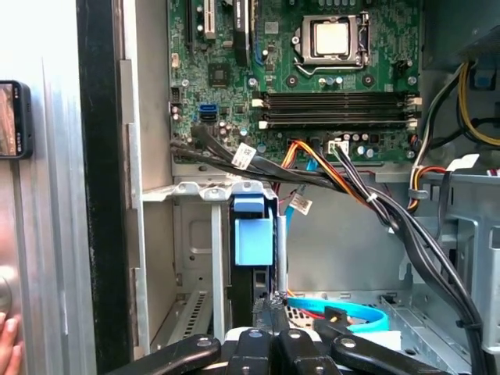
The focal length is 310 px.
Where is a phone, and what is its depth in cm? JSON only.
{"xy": [16, 120], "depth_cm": 30.8}
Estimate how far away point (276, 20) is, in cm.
29.8
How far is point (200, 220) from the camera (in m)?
0.33
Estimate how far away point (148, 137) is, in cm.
23.9
